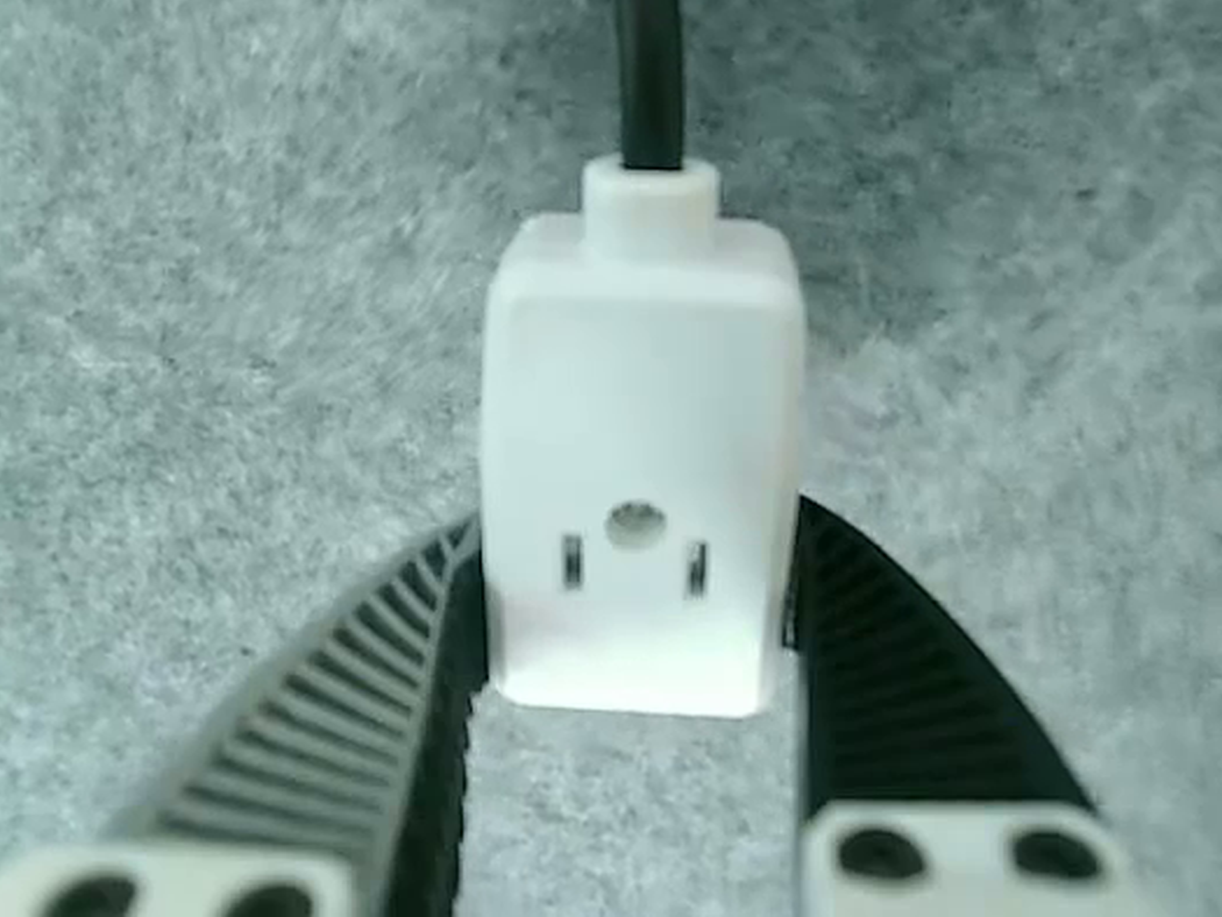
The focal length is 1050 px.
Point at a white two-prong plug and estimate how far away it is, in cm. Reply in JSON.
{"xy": [645, 313], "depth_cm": 10.1}
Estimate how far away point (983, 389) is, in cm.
15.3
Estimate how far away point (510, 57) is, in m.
0.149
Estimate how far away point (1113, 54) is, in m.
0.136
